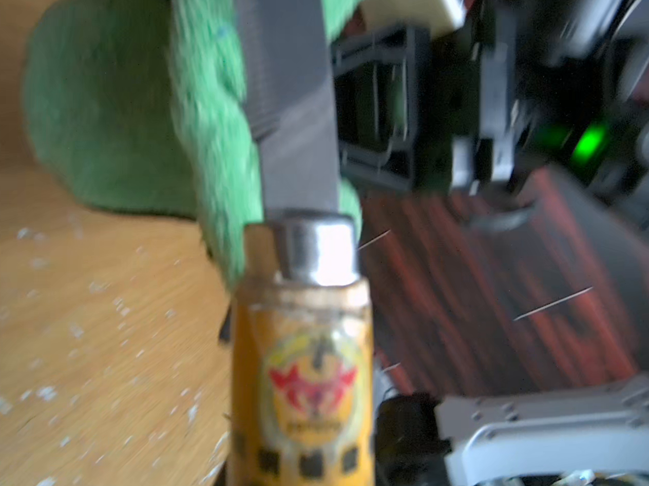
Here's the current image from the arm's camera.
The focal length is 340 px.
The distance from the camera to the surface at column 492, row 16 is 13.2 cm.
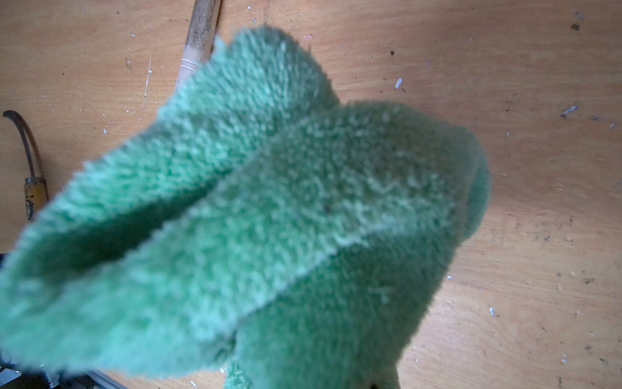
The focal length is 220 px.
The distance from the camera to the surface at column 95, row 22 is 31.2 cm.
